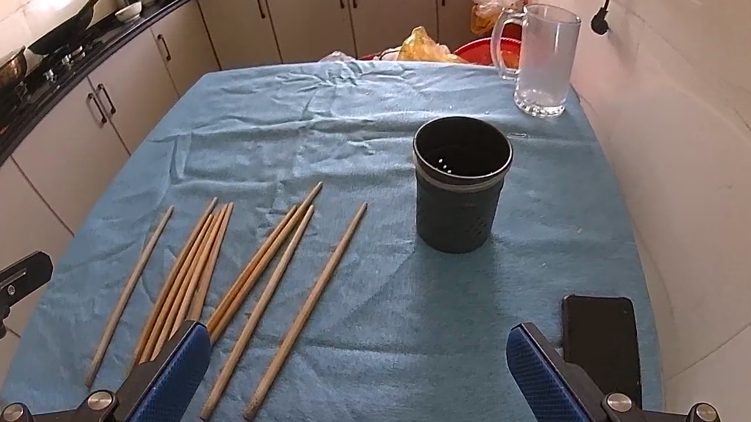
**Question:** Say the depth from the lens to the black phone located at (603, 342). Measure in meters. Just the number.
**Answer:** 0.236

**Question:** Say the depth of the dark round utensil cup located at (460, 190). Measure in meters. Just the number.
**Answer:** 0.258

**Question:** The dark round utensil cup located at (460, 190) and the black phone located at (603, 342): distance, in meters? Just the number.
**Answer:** 0.180

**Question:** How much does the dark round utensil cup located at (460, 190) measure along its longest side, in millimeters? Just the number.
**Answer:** 122

